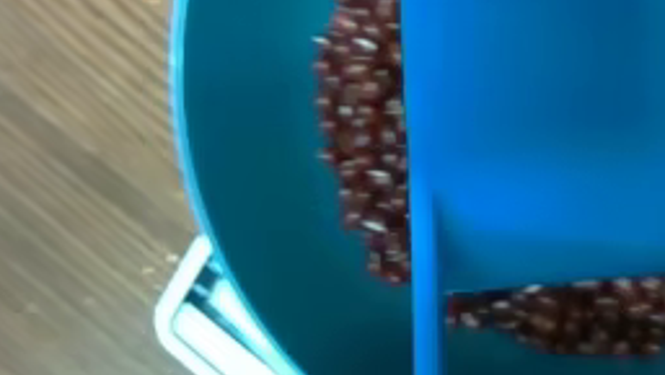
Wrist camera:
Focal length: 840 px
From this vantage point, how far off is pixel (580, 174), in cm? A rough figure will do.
Approximately 9 cm
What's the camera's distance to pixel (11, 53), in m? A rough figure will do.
Approximately 0.32 m
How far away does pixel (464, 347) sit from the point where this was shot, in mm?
Approximately 213 mm
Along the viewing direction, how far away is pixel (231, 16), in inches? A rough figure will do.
Approximately 8 in
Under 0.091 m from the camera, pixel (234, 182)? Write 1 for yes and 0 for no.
0
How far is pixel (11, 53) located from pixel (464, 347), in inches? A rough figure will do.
Approximately 8 in
